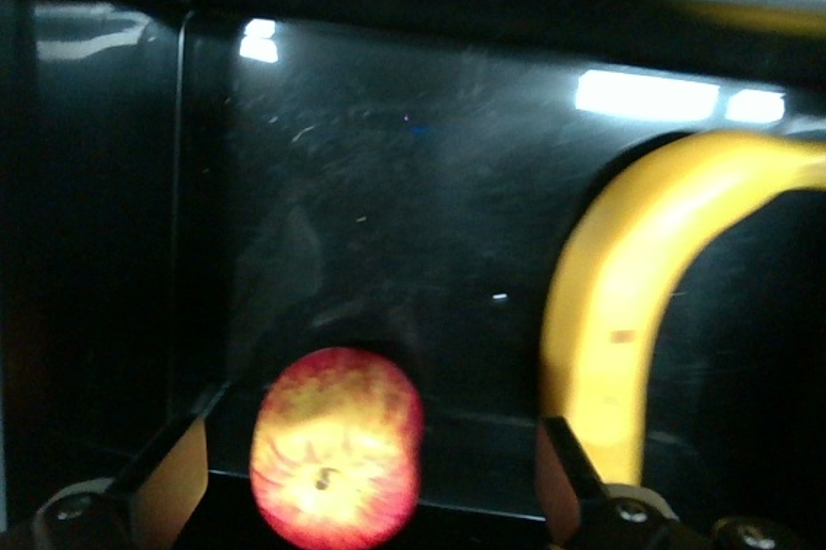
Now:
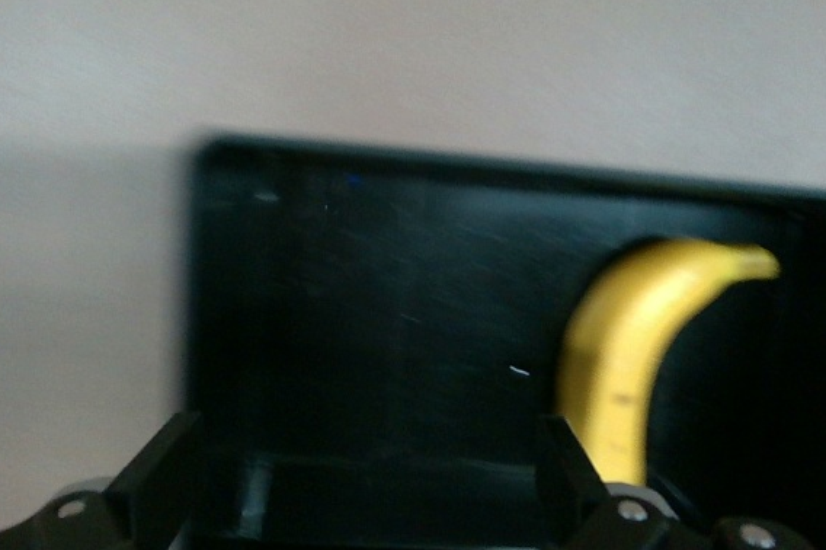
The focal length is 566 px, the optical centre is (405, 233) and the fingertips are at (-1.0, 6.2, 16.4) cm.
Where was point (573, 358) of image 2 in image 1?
[565, 282]
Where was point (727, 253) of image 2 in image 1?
[786, 152]
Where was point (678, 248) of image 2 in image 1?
[718, 140]
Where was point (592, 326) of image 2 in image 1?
[589, 241]
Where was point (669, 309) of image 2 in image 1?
[691, 220]
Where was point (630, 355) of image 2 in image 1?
[633, 279]
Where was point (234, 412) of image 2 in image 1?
[158, 320]
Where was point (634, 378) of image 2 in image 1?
[637, 310]
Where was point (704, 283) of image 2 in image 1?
[744, 188]
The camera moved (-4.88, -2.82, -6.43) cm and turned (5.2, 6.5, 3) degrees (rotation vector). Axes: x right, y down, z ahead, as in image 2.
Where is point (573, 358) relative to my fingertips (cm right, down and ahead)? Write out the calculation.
Match in image 1: (565, 282)
Lens distortion: small
Without the rotation = (565, 282) rotated by (-5.2, -6.5, -3) degrees = (503, 326)
Shift in x = 503 − 573 = -70 px
Pixels from centre = 503 − 405 = 98 px
Depth = (focal length × move right − pixels from centre × move ahead) / shift = (566 × (-4.88) − 98 × (-6.43)) / (-70) = (-2762.08 − (-630.14)) / (-70) = -2131.94 / (-70) = 30.5 cm
Right of the camera = (x − centre x) × depth / focal length = (573 − 405) × 30.5 / 566 = 9.1 cm
Down from the camera = (y − centre y) × depth / focal length = (358 − 233) × 30.5 / 566 = 6.7 cm
From the fingertips = (right, down, depth) − fingertips = (9.1, 6.7, 30.5) − (-1.0, 6.2, 16.4) = (10.1, 0.5, 14.1) cm
Between the fingers? no
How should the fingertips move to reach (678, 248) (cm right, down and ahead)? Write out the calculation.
Match in image 1: (718, 140)
Lens distortion: small
Without the rotation = (718, 140) rotated by (-5.2, -6.5, -3) degrees = (632, 182)
Shift in y = 182 − 248 = -66 px
Pixels from centre = 182 − 233 = -51 px
Depth = (focal length × move down − pixels from centre × move ahead) / shift = (566 × (-2.82) − (-51) × (-6.43)) / (-66) = (-1596.12 − 327.93) / (-66) = -1924.05 / (-66) = 29.2 cm
Right of the camera = (x − centre x) × depth / focal length = (678 − 405) × 29.2 / 566 = 14.1 cm
Down from the camera = (y − centre y) × depth / focal length = (248 − 233) × 29.2 / 566 = 0.8 cm
From the fingertips = (right, down, depth) − fingertips = (14.1, 0.8, 29.2) − (-1.0, 6.2, 16.4) = (15.1, -5.4, 12.8) cm
Between the fingers? no
